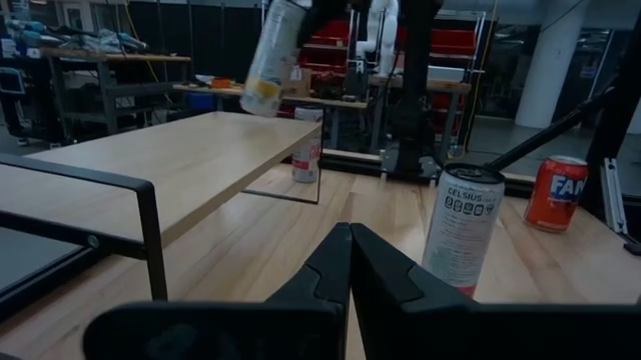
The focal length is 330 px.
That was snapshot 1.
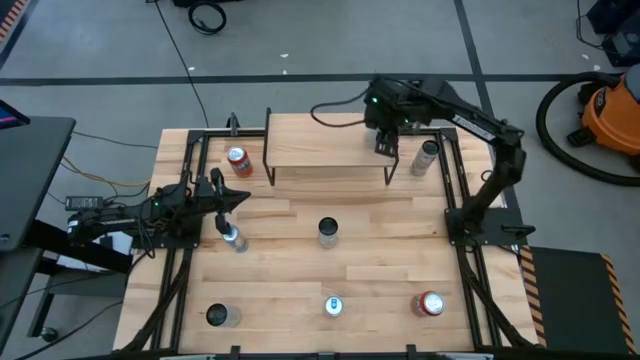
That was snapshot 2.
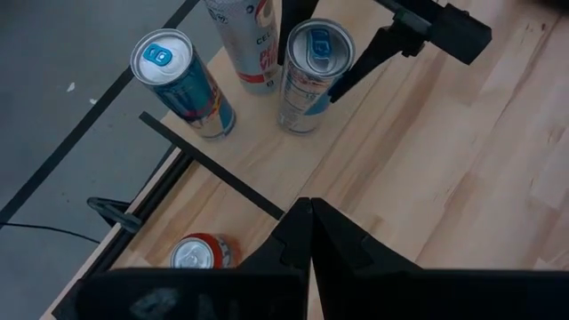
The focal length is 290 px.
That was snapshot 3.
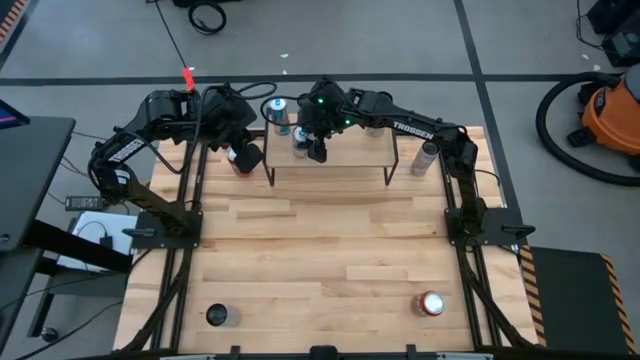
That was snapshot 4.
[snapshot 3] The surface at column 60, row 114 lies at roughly 153 cm from the camera.
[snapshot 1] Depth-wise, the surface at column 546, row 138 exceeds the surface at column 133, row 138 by 29 cm.
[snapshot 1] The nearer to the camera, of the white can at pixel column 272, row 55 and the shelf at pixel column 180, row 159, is the shelf.
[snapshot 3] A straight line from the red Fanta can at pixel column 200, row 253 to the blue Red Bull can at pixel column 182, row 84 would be 20 cm long.
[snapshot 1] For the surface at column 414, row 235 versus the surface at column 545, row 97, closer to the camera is the surface at column 414, row 235.
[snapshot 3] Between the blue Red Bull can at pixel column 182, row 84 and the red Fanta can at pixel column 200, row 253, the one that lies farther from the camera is the red Fanta can.
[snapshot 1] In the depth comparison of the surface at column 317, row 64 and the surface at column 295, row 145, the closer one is the surface at column 295, row 145.
